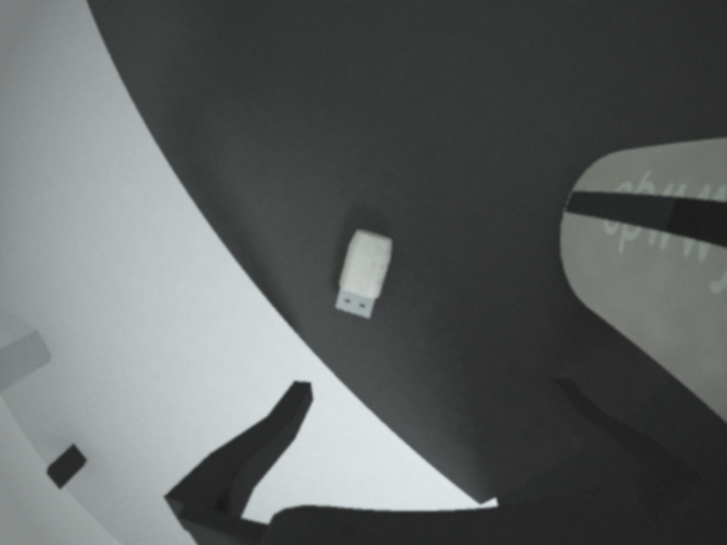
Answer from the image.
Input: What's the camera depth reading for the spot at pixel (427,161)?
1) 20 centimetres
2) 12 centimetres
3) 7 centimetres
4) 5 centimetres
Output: 2
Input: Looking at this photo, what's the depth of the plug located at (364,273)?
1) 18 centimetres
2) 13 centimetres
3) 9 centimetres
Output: 2
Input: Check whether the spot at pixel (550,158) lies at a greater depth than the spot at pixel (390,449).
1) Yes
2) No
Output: 2
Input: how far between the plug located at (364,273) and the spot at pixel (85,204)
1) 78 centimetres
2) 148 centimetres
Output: 2
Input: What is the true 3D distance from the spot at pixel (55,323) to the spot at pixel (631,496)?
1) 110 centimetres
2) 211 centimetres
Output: 2
